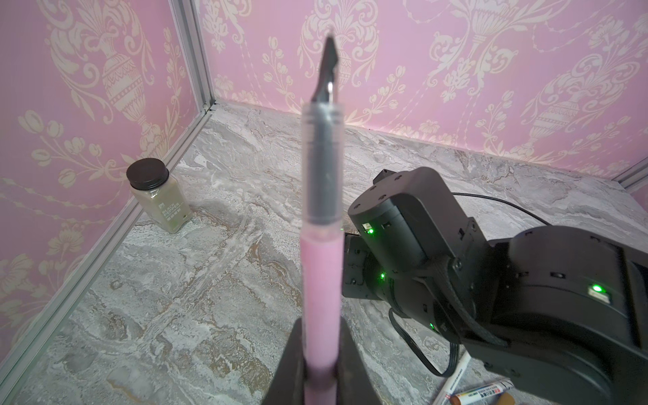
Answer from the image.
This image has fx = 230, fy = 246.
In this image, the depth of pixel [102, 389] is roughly 24.0 centimetres.
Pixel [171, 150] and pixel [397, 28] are 52.6 centimetres apart.
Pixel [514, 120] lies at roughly 57.7 centimetres from the camera.
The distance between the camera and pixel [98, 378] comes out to 24.5 centimetres.
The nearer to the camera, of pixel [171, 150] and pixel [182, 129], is pixel [171, 150].
